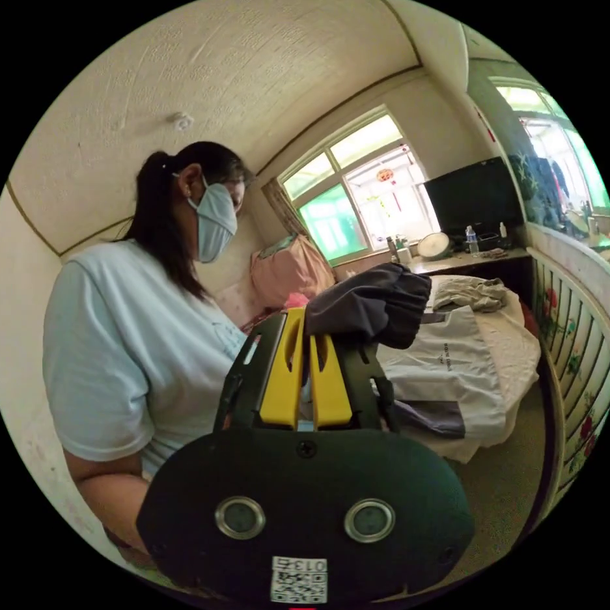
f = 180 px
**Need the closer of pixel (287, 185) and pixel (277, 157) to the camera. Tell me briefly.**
Should be pixel (277, 157).

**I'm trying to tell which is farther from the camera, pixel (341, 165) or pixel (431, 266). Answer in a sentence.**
Pixel (341, 165) is further.

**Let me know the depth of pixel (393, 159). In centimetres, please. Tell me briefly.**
Roughly 160 centimeters.

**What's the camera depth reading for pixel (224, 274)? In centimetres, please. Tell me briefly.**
Close to 274 centimeters.

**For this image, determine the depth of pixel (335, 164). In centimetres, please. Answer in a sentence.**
It's roughly 198 centimeters from the lens.

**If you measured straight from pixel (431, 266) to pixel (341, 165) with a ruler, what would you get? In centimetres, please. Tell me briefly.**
174 centimeters

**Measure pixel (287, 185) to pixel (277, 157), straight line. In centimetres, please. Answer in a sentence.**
I get 49 centimeters.

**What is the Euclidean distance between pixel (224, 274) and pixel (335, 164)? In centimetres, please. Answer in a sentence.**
They're about 231 centimeters apart.

